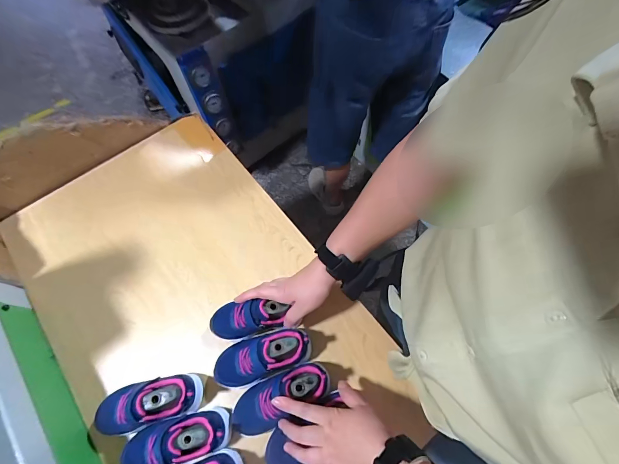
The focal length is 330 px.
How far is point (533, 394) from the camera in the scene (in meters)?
0.20

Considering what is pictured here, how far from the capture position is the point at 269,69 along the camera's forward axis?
1.27 meters

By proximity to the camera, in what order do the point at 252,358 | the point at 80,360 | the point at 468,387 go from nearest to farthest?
the point at 468,387, the point at 252,358, the point at 80,360

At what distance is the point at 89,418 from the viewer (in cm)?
52.1

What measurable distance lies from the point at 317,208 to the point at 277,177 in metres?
0.26

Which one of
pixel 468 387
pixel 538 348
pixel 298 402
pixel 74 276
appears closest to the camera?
pixel 538 348

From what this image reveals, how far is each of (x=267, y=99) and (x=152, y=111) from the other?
33.52 inches

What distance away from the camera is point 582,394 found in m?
0.18

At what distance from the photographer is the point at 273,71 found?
1287 millimetres

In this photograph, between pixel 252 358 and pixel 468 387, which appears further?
pixel 252 358

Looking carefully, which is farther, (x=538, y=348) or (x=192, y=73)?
(x=192, y=73)

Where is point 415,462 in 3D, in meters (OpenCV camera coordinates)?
(0.112, 0.245, 0.346)

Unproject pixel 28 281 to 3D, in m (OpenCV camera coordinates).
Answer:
(-0.535, 0.094, 0.620)

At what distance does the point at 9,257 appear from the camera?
0.63 meters

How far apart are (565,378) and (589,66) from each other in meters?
0.17

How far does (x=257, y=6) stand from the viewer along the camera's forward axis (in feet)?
3.30

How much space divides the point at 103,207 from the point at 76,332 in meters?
0.25

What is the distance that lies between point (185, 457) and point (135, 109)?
1.82 meters

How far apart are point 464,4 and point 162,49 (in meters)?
0.93

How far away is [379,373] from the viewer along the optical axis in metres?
0.54

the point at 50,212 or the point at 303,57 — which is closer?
the point at 50,212

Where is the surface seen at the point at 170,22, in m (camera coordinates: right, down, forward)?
(-0.409, -0.618, 0.961)

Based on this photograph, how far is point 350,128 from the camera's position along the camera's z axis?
1.00 metres
